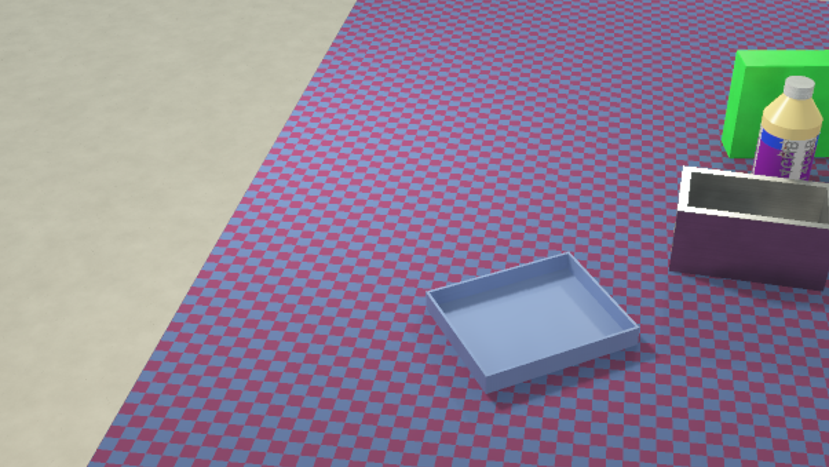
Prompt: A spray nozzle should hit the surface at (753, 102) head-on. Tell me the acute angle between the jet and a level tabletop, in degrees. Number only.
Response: 0

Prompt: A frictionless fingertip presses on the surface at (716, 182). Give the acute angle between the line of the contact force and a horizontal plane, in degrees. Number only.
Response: 1

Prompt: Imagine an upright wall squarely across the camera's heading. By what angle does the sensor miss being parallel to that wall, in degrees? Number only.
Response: 34

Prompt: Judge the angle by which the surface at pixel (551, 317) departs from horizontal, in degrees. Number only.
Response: 0

